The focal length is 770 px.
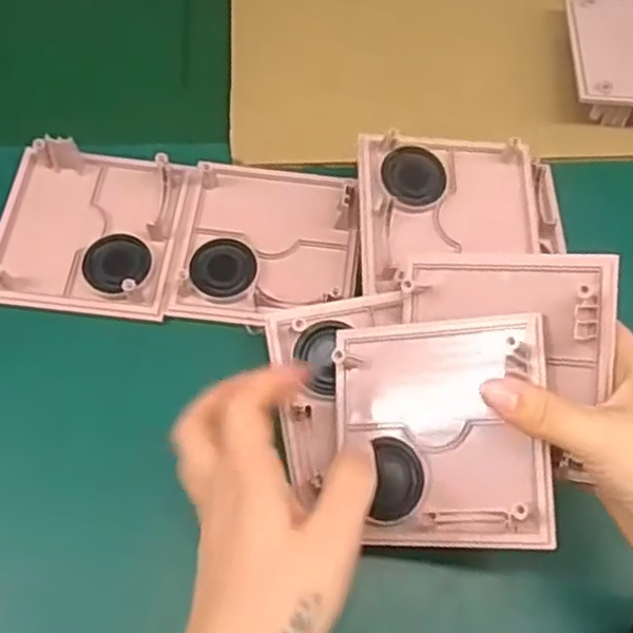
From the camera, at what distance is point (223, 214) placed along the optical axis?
1.565ft

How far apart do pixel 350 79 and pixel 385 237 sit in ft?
0.52

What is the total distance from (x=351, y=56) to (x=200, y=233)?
0.591 feet

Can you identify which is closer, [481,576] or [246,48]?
[481,576]

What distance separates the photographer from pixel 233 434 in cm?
33.2

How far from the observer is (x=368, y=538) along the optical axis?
1.196 ft

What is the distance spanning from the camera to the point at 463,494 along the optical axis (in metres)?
0.36

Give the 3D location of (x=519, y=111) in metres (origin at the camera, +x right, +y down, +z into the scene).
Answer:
(0.141, -0.142, 0.521)

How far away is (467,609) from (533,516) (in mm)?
74

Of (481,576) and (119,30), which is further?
(119,30)

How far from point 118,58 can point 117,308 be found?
29.2 cm

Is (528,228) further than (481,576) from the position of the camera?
Yes

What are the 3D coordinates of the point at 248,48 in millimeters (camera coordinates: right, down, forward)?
(-46, -188, 538)

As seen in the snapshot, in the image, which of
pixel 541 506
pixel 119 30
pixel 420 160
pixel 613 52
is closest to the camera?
pixel 541 506

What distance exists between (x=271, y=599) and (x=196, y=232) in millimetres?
247

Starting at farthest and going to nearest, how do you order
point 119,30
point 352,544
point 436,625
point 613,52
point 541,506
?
point 119,30, point 613,52, point 436,625, point 541,506, point 352,544

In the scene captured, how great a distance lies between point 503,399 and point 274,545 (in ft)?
0.37

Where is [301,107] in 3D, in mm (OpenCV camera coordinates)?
(-9, -143, 524)

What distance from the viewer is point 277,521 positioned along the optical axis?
0.987 feet

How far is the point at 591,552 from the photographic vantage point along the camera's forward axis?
1.296 feet

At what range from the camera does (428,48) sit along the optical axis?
0.55m

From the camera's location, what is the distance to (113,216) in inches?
18.81

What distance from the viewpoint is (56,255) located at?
464 millimetres
